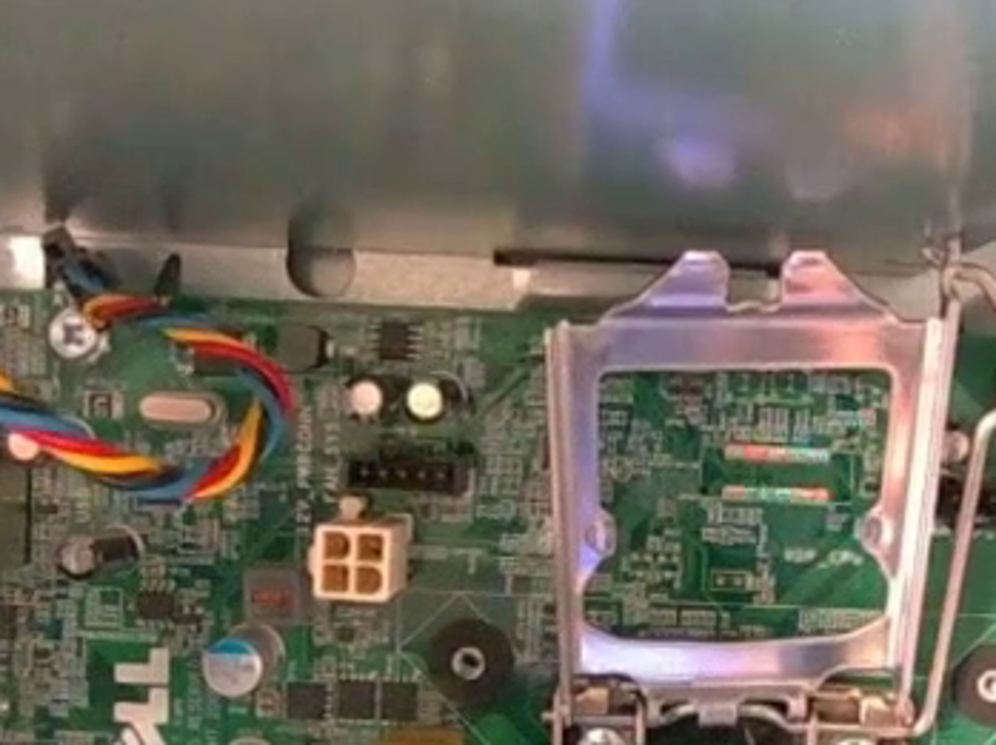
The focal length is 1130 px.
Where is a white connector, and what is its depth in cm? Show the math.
Pixel: (358, 549)
Opposite edges: (312, 547), (406, 554)
Apparent span = √((406 − 312)² + (554 − 547)²) = 94 px
Real span ≈ 1.2 cm
Distance from the camera = focal length × real span ÷ apparent span = 1130 × 1.2 ÷ 94 = 14.4 cm
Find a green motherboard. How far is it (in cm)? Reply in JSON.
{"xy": [740, 475], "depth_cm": 16.1}
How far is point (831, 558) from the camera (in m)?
0.162
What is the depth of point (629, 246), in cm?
15.2
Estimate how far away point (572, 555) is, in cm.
14.3
